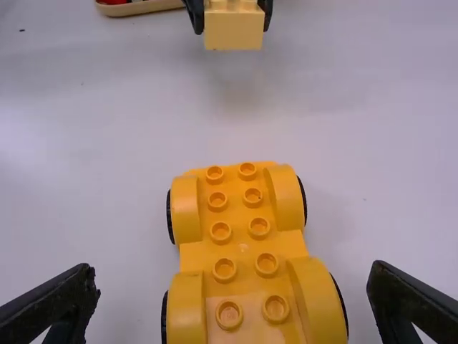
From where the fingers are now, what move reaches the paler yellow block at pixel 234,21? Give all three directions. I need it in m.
0.00 right / 0.08 up / 0.10 forward
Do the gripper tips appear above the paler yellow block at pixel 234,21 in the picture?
no
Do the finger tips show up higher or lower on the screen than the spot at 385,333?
higher
